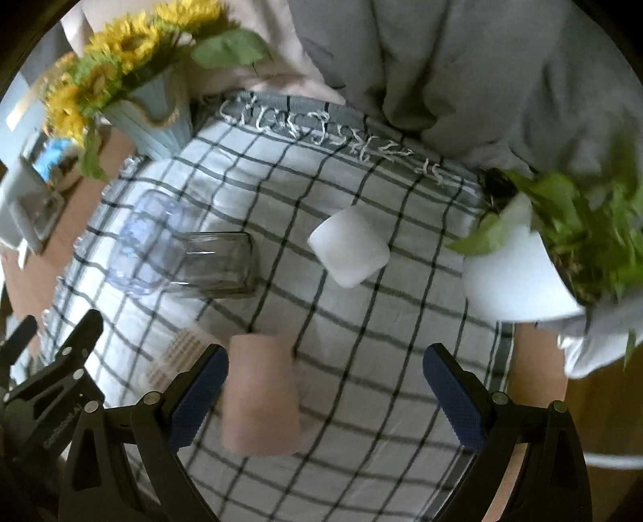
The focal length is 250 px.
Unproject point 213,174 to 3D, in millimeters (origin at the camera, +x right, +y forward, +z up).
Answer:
(-161, 309, 147)

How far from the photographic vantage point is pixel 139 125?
224 mm

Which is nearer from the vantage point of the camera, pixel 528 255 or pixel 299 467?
pixel 528 255

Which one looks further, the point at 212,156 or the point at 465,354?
the point at 212,156

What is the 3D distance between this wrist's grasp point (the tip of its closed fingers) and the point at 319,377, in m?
0.132

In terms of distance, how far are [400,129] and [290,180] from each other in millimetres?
176

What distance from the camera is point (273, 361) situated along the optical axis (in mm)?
192

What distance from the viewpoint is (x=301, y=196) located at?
303 mm

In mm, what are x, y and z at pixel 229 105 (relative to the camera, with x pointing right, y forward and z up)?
(-162, 323, 290)

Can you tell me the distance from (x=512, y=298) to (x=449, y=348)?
0.098 metres

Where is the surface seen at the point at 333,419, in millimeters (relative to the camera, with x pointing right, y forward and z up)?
(8, 228, -150)

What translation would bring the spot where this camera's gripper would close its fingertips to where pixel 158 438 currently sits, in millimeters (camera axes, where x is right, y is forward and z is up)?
(-48, -83, -9)

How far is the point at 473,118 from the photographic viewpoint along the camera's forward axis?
0.621 feet

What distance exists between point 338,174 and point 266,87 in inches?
7.94

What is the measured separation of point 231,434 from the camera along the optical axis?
0.538ft

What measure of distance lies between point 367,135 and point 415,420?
1.224 ft

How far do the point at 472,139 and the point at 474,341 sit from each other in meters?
0.248

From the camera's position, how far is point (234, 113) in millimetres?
334

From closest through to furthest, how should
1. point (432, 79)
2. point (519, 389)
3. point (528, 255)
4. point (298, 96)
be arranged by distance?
1. point (528, 255)
2. point (432, 79)
3. point (519, 389)
4. point (298, 96)

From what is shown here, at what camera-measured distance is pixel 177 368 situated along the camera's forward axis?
7.04 inches

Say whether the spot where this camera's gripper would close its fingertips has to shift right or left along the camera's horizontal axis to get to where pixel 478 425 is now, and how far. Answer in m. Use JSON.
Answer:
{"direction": "right", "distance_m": 0.047}

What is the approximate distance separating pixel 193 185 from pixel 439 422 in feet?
1.463

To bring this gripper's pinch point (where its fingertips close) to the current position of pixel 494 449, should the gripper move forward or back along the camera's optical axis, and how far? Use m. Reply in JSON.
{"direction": "back", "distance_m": 0.087}

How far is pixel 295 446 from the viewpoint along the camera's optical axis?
172 millimetres

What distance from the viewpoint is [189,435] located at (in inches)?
2.56

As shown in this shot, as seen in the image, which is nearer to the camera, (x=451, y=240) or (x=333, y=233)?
(x=333, y=233)

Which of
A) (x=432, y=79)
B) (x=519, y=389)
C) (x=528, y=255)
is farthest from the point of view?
(x=519, y=389)
